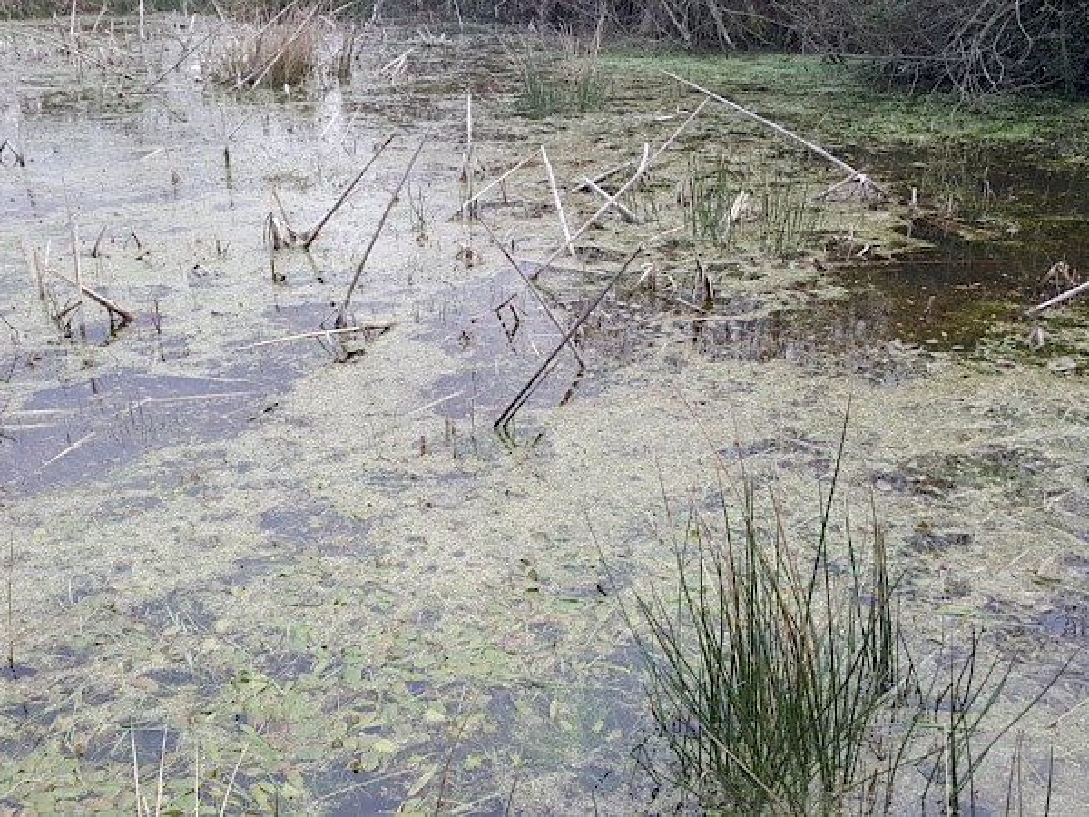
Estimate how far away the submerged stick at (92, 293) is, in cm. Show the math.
Edges: (50, 270), (133, 321)
Real size ≈ 24.3 cm
Size in the image = sqrt((133 - 50)^2 + (321 - 270)^2) = 97 px
Focal length ≈ 1210 px
Distance = focal length * real size / size in the image = 1210 * 24.3 / 97 = 303.1 cm
